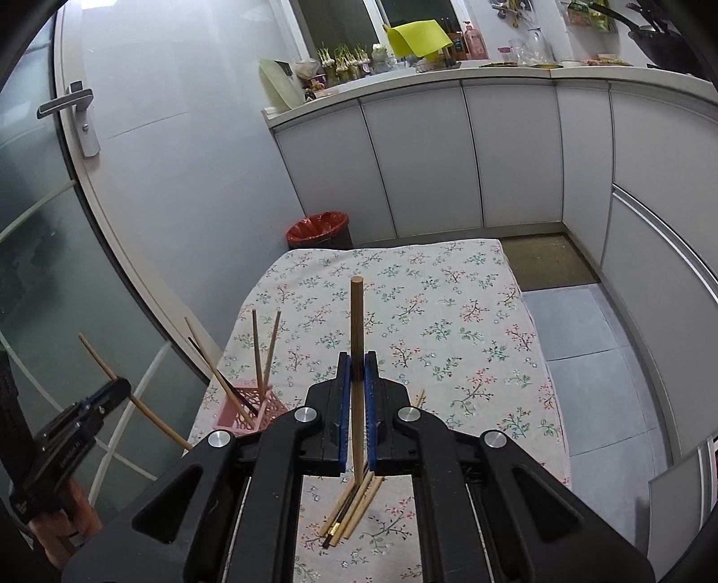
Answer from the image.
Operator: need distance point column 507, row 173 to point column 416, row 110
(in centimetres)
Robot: Roughly 44.3 centimetres
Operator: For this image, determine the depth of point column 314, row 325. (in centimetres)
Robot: Roughly 56.2 centimetres
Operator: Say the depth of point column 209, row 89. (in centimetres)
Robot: Roughly 64.4 centimetres
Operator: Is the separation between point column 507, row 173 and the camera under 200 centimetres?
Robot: Yes
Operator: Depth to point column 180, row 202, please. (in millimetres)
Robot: Roughly 605 millimetres
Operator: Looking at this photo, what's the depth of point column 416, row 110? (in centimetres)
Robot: Roughly 86.4 centimetres
